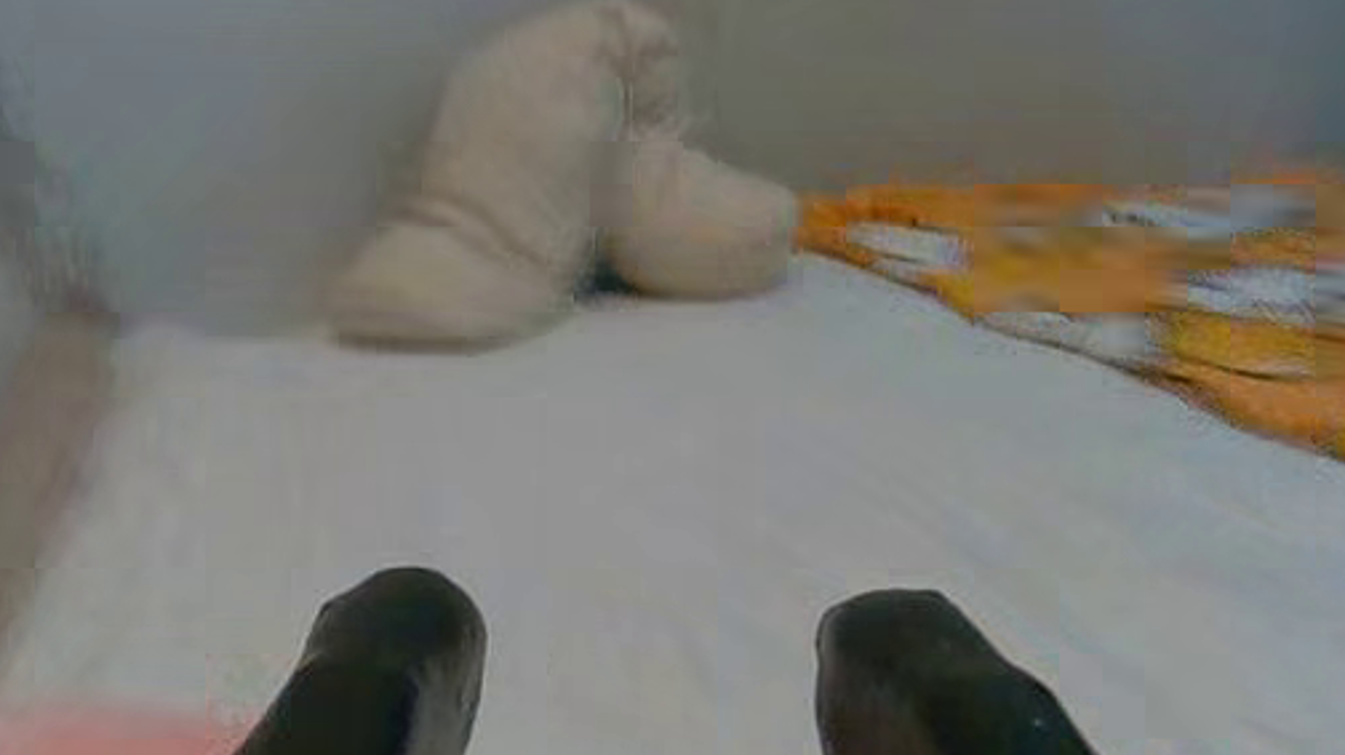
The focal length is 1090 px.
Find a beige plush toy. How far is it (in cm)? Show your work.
Position in the image: (561, 166)
Opposite edges: (516, 27), (571, 301)
Size in pixels = √((571 - 516)² + (301 - 27)²) = 279 px
Physical size ≈ 26.1 cm
Distance = focal length × physical size / size in pixels = 1090 × 26.1 / 279 = 102.0 cm
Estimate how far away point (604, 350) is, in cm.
92.0
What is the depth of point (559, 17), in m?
1.015
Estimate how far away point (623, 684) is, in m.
0.508
